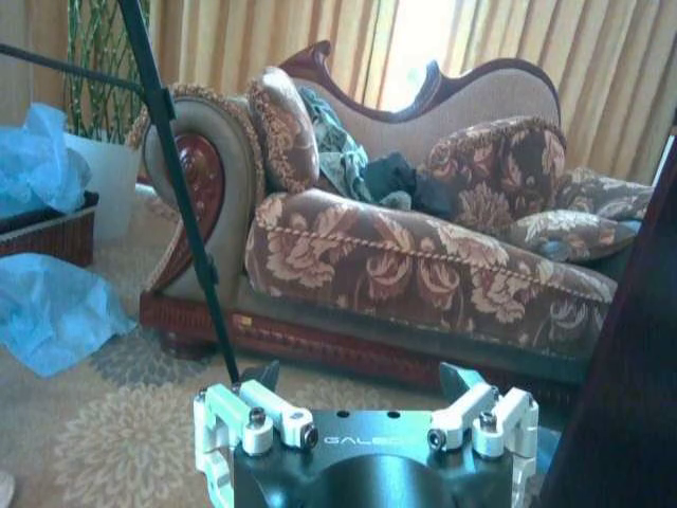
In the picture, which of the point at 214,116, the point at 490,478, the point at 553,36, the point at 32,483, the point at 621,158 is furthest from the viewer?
the point at 621,158

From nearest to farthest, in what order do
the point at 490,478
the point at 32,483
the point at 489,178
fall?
the point at 490,478 < the point at 32,483 < the point at 489,178

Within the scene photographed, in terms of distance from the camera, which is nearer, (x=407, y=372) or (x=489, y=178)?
(x=407, y=372)

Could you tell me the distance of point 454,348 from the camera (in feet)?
3.77

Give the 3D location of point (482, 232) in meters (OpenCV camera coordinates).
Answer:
(0.653, -0.087, 1.608)

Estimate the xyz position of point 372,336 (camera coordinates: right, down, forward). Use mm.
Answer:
(96, 191, 1117)

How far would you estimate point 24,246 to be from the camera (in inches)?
42.19

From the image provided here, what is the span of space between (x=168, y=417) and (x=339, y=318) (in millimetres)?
515

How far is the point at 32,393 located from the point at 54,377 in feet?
0.20

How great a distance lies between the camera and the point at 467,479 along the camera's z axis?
11.8 cm

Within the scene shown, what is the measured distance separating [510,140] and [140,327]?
1690mm

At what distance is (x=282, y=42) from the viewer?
2.25 meters

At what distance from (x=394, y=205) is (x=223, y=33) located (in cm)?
154.6

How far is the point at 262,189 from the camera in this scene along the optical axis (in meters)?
1.03

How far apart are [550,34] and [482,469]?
3.04 m

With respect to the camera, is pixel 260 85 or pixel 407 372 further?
pixel 407 372

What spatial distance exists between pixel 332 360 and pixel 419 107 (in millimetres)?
1236

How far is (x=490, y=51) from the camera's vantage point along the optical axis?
2413mm

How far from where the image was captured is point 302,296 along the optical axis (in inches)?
38.76

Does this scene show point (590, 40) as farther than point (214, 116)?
Yes

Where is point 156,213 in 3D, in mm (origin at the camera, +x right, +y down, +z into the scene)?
(-1063, -187, 1948)

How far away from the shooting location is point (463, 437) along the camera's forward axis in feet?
0.44

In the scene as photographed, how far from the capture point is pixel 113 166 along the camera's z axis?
150.6 cm
